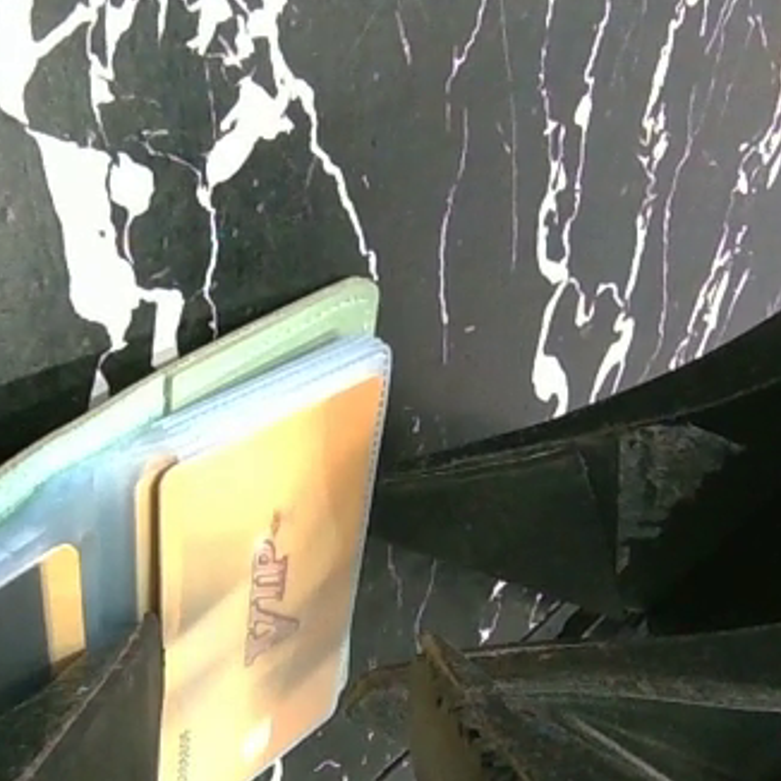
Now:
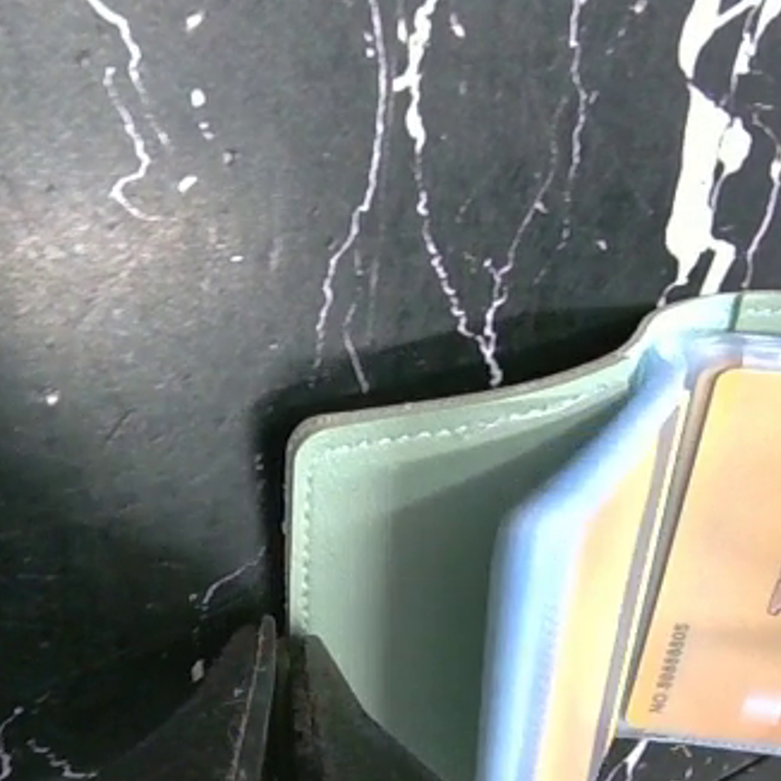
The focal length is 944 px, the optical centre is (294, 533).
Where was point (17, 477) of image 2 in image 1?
out of view
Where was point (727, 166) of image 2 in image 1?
[129, 208]
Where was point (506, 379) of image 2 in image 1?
out of view
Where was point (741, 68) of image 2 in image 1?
[101, 96]
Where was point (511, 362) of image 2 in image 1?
out of view
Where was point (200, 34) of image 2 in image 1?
out of view
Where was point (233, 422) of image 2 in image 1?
out of view
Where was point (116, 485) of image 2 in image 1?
out of view
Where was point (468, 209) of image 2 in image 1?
out of view
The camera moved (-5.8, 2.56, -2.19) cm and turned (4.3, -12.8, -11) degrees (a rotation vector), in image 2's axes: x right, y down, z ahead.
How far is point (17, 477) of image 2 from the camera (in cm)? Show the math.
In image 1: out of view, so can't triangulate
Depth ≈ 11.5 cm
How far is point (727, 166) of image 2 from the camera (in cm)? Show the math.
In image 1: (129, 208)
Lens distortion: small
Corrected for the turn = (129, 208) rotated by (-4.3, 12.8, 11) degrees = (398, 282)
Disparity in x = 398 − 727 = -329 px
Pixels from centre = 398 − 294 = 104 px
Depth = (focal length × move right − pixels from centre × move ahead) ÷ disparity = (944 × (-5.8) − 104 × (-2.19)) ÷ (-329) = (-5475.2 − (-227.76)) ÷ (-329) = -5247.44 ÷ (-329) = 15.9 cm
